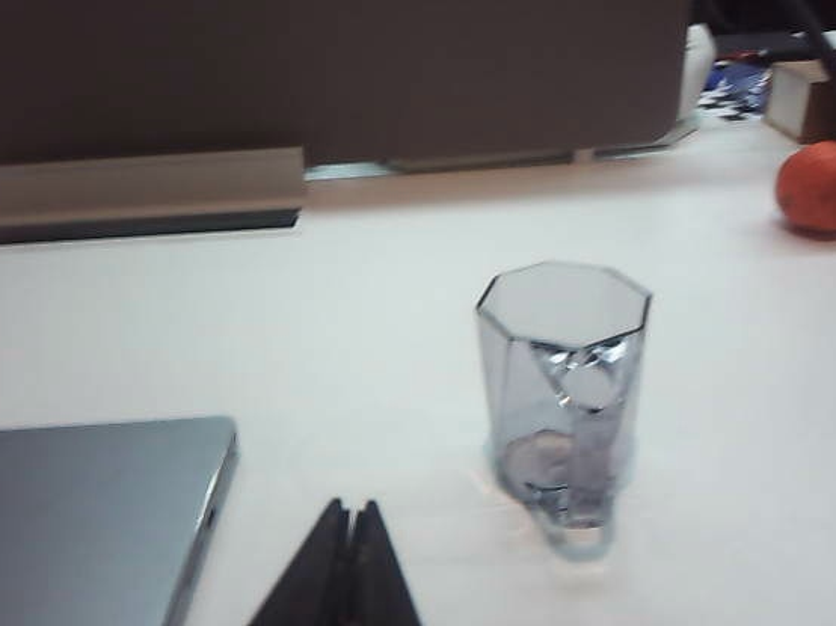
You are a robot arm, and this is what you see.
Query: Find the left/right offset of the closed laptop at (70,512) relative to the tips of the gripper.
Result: 0.164 m to the left.
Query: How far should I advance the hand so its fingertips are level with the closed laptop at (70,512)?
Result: 0.157 m.
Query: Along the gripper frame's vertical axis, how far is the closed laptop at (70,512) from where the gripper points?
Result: 0.198 m down.
